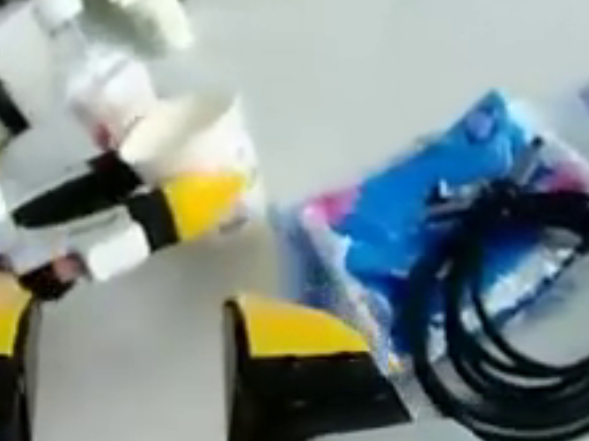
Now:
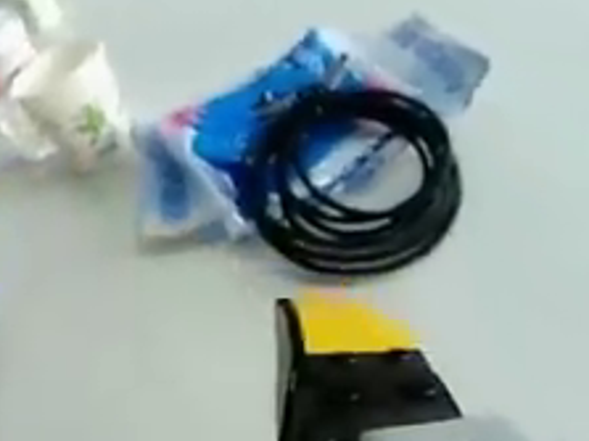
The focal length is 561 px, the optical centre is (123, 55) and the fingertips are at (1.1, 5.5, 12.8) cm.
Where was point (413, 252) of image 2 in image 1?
out of view
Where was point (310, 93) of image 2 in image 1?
[496, 192]
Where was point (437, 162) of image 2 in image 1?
out of view
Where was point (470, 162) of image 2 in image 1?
out of view
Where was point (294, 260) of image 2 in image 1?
[452, 418]
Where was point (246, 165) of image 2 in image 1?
[410, 279]
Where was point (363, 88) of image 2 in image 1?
[556, 187]
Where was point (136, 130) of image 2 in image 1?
[274, 209]
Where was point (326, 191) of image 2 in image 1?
[500, 323]
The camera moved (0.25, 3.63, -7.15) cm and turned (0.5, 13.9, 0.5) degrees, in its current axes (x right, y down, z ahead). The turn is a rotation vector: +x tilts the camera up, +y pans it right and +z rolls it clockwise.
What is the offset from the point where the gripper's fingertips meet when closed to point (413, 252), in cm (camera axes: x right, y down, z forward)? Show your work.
Match in image 1: out of view, so can't triangulate
Depth ≈ 21.0 cm
Right of the camera ≈ 12.6 cm
Down from the camera ≈ 8.6 cm
Offset = (right, down, depth) − fingertips = (12.6, 8.6, 21.0) − (1.1, 5.5, 12.8) = (11.5, 3.1, 8.2) cm
Between the fingers? no
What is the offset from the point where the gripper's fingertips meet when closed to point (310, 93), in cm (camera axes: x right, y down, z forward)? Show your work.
Match in image 1: (496, 192)
Lens distortion: too large to triangulate
Depth ≈ 29.2 cm
Right of the camera ≈ 10.1 cm
Down from the camera ≈ 2.1 cm
Offset = (right, down, depth) − fingertips = (10.1, 2.1, 29.2) − (1.1, 5.5, 12.8) = (9.0, -3.4, 16.4) cm
Between the fingers? no
